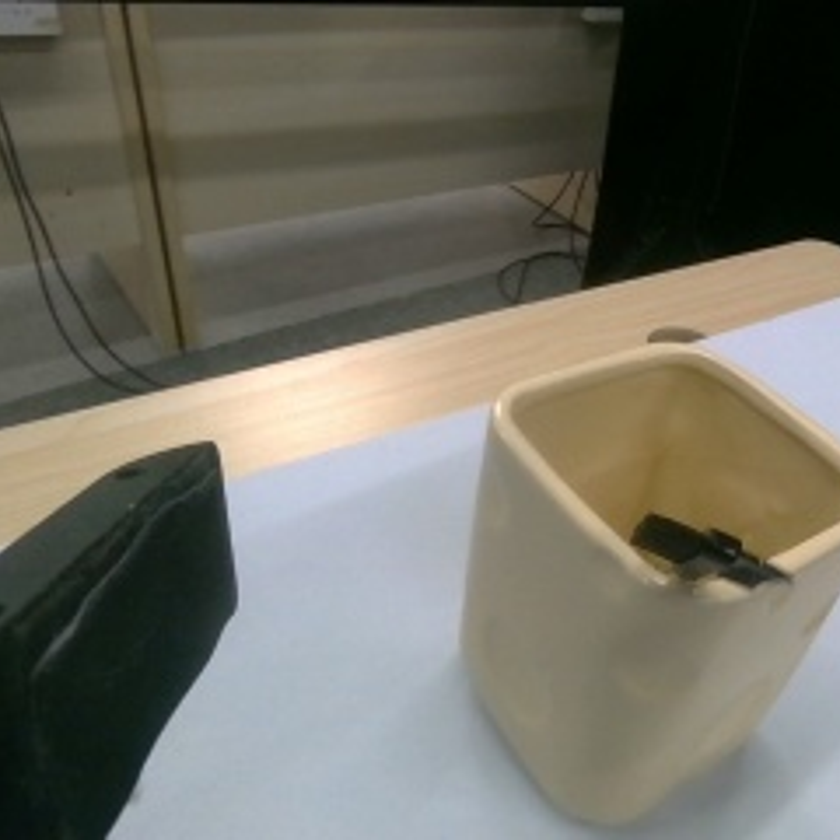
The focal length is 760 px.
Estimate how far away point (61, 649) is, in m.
0.061
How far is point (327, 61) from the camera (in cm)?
131.1
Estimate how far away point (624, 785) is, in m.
0.198
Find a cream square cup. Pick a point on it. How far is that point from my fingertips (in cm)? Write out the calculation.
Where the fingertips would meet: pixel (577, 470), depth ≈ 11.4 cm
Cream square cup: pixel (663, 579), depth ≈ 15.2 cm
Forward = object depth − fingertip depth = 15.2 − 11.4 = 3.8 cm
Right of the fingertips ≈ 2.1 cm
Down from the fingertips ≈ 2.4 cm
Distance = √(forward² + right² + down²) = √(3.8² + 2.1² + 2.4²) = 5.0 cm
